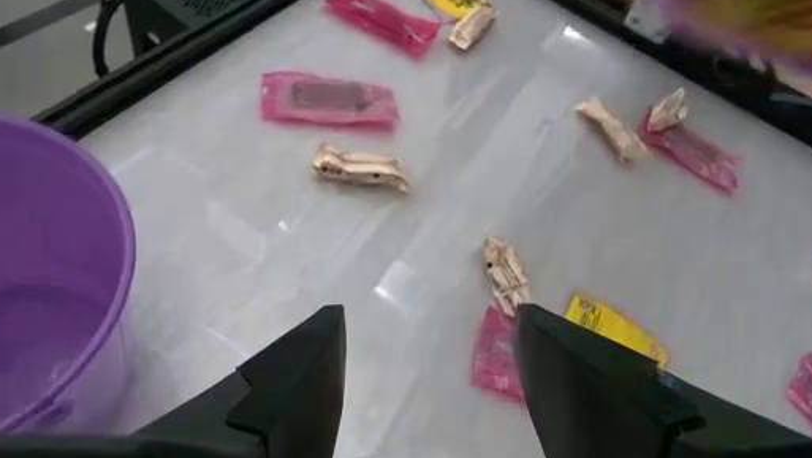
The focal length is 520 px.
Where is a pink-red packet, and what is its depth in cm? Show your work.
Location: (304, 97)
Endpoints: (262, 94), (394, 104)
Size in the image = √((394 − 262)² + (104 − 94)²) = 132 px
Actual size ≈ 11.1 cm
Depth = focal length × actual size / size in the image = 520 × 11.1 / 132 = 43.7 cm
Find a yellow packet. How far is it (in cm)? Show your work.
Location: (589, 312)
Endpoints: (569, 303), (668, 353)
Size in the image = √((668 − 569)² + (353 − 303)²) = 111 px
Actual size ≈ 8.1 cm
Depth = focal length × actual size / size in the image = 520 × 8.1 / 111 = 37.9 cm
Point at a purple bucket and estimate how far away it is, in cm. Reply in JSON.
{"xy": [5, 225], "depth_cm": 24.8}
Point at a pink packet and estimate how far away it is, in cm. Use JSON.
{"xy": [356, 7], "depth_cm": 50.6}
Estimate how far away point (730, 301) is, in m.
0.415
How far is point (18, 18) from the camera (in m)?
1.525
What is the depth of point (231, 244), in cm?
33.6
